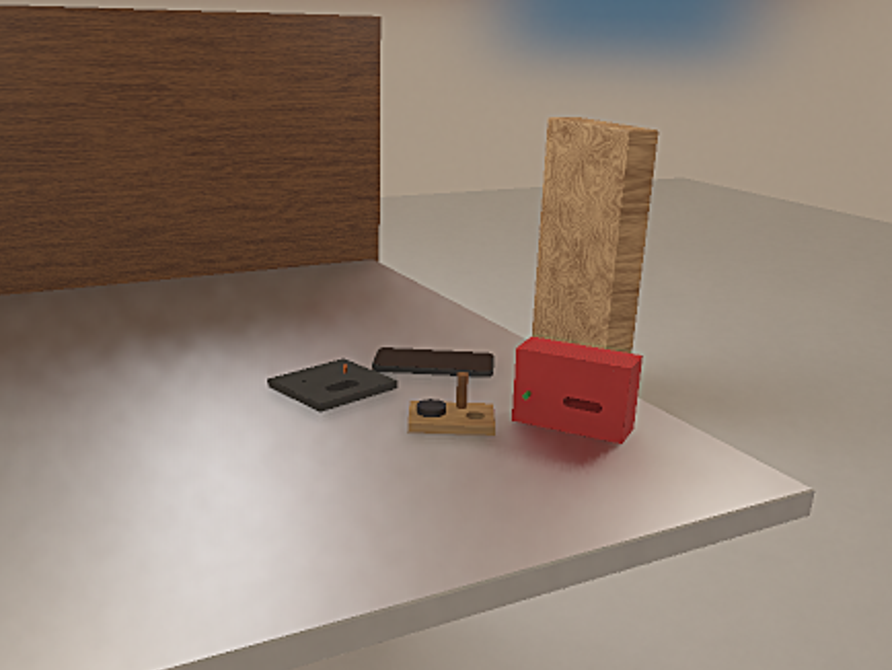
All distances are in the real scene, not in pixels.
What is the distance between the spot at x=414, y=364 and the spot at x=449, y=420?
About 18 cm
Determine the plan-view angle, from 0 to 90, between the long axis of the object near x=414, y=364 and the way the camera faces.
About 87°
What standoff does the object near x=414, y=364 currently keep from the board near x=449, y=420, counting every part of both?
About 11 cm
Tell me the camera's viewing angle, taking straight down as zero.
About 72°
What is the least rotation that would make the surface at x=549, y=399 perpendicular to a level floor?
About 0°
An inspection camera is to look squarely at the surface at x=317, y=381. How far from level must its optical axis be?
About 89°
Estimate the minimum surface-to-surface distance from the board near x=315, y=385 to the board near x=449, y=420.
About 6 cm
